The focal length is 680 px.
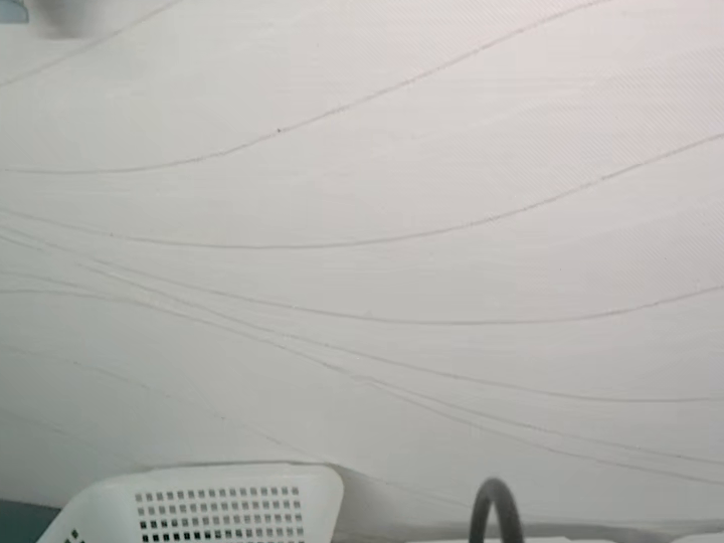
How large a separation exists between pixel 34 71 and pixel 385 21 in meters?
0.313

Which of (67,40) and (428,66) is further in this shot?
(67,40)

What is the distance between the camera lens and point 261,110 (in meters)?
0.554

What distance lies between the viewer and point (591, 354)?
0.537 meters

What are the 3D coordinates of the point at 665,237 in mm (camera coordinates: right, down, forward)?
(226, -23, 468)

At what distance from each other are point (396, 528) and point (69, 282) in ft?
1.283

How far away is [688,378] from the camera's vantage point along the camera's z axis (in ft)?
1.684

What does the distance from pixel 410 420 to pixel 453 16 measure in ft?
1.148

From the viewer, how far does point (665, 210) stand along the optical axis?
1.507 feet

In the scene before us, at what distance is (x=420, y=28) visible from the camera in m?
0.472

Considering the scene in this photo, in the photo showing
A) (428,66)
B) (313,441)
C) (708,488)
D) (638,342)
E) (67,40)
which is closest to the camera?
(428,66)

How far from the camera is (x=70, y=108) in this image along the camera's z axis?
0.627 m

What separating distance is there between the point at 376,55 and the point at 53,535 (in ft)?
1.655

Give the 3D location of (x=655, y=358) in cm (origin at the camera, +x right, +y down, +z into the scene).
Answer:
(24.0, 6.7, 51.8)

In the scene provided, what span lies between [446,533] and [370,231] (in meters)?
0.320

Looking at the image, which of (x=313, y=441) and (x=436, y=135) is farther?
(x=313, y=441)

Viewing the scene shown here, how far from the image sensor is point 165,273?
675 millimetres

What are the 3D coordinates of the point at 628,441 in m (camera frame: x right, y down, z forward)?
(0.235, 0.140, 0.564)

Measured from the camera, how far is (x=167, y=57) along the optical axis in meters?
0.566

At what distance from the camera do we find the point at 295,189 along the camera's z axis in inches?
22.68

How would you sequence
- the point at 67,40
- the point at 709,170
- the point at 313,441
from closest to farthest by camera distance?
the point at 709,170 < the point at 67,40 < the point at 313,441

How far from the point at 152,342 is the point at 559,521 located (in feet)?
1.396

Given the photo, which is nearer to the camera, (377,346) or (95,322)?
(377,346)
